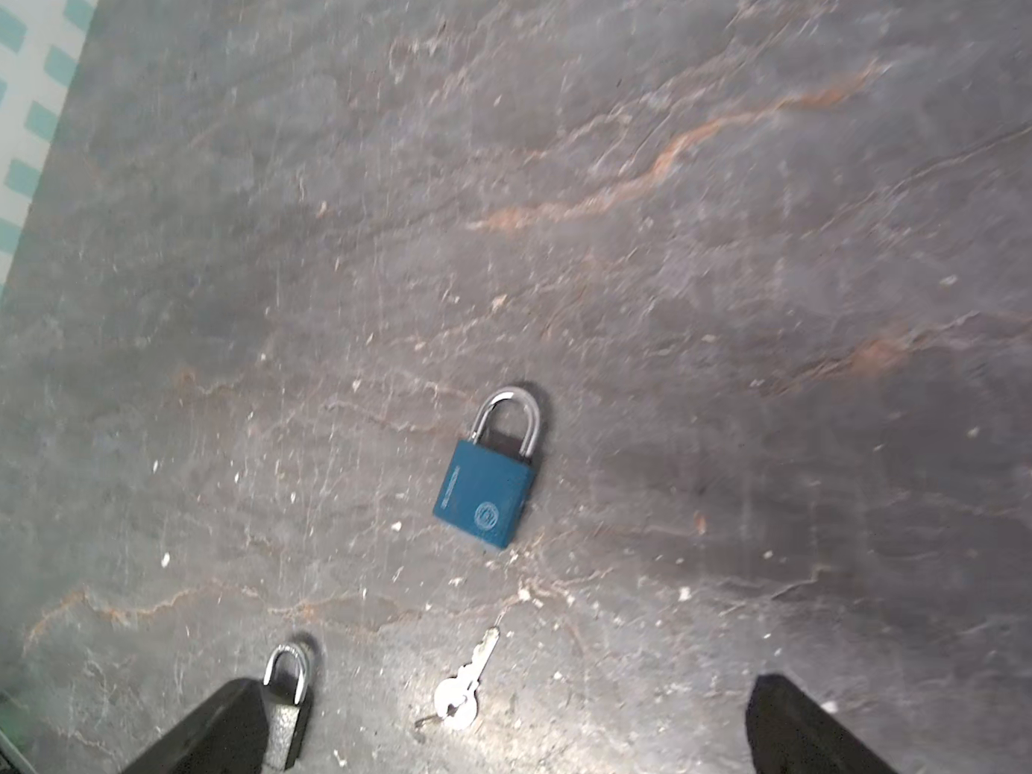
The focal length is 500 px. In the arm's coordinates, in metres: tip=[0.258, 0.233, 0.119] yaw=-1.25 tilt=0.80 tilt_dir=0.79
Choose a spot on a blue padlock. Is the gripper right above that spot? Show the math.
Blue padlock: at (488, 479)
Going straight down, the gripper lands at: (624, 630)
Gap right in the image ≈ -0.051 m
Gap up in the image ≈ 0.056 m
Image right, in the arm's axes = (cos(yaw), sin(yaw)) = (cos(-1.25), sin(-1.25)) = (0.315, -0.949)
Image up, in the arm's axes = (-sin(yaw), cos(yaw)) = (0.949, 0.315)
Move = gap right · image right + gap up · image up = -0.051 · (0.315, -0.949) + 0.056 · (0.949, 0.315) = (0.037, 0.066) m
Target = tip + move = (0.258, 0.233) + (0.037, 0.066) = (0.295, 0.299) m
Length of the move = √(0.037² + 0.066²) = 0.076 m
Lined up (within 0.02 m)? 0.076 ≥ 0.02, so no
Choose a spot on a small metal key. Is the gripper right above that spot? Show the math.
Small metal key: at (453, 700)
Going straight down, the gripper lands at: (624, 630)
Gap right in the image ≈ -0.076 m
Gap up in the image ≈ -0.031 m
Image right, in the arm's axes = (cos(yaw), sin(yaw)) = (cos(-1.25), sin(-1.25)) = (0.315, -0.949)
Image up, in the arm's axes = (-sin(yaw), cos(yaw)) = (0.949, 0.315)
Move = gap right · image right + gap up · image up = -0.076 · (0.315, -0.949) + (-0.031) · (0.949, 0.315) = (-0.053, 0.062) m
Target = tip + move = (0.258, 0.233) + (-0.053, 0.062) = (0.205, 0.295) m
Length of the move = √((-0.053)² + 0.062²) = 0.082 m
Lined up (within 0.02 m)? 0.082 ≥ 0.02, so no
